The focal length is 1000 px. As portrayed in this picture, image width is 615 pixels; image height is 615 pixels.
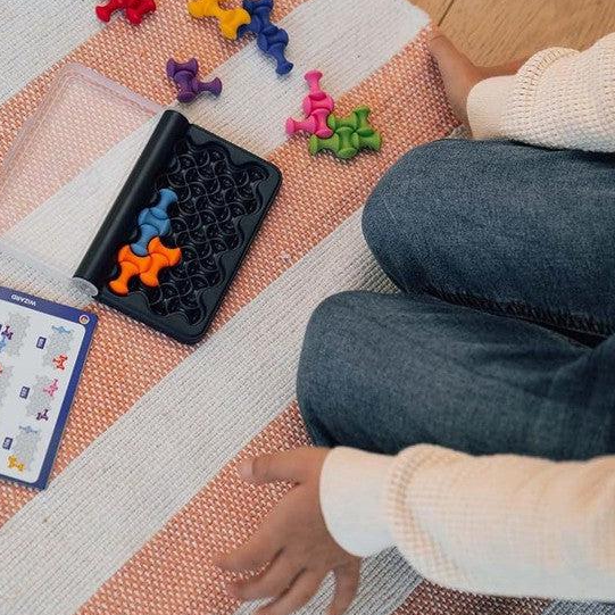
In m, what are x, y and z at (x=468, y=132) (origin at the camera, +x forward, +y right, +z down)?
(0.97, 0.16, -0.17)

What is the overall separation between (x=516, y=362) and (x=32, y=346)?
417mm

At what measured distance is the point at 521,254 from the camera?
0.80m

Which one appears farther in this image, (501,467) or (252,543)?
(252,543)

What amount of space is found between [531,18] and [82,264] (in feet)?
1.66

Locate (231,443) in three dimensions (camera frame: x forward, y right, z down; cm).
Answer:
(88, -7, 12)

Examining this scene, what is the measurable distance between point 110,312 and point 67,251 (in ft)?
0.22

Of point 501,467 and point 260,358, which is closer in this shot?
point 501,467

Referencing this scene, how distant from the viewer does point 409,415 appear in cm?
75

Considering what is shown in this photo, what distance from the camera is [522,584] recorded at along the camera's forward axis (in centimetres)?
66

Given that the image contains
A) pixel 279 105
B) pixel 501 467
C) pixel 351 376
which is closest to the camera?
pixel 501 467

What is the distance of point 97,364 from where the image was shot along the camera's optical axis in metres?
0.88

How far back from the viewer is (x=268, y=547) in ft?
2.62

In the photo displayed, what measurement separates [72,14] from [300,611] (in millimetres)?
576

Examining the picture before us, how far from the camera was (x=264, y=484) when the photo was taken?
875mm

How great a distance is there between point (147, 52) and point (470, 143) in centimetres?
31

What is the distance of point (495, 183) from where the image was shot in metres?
0.82

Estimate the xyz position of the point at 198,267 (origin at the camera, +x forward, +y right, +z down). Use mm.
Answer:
(886, -96, -35)

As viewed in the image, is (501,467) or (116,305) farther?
(116,305)

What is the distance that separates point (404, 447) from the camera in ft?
2.48

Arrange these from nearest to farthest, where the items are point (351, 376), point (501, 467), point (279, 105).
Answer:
point (501, 467) < point (351, 376) < point (279, 105)

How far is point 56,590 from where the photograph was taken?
2.80 feet

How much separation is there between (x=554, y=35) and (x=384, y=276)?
0.31 meters
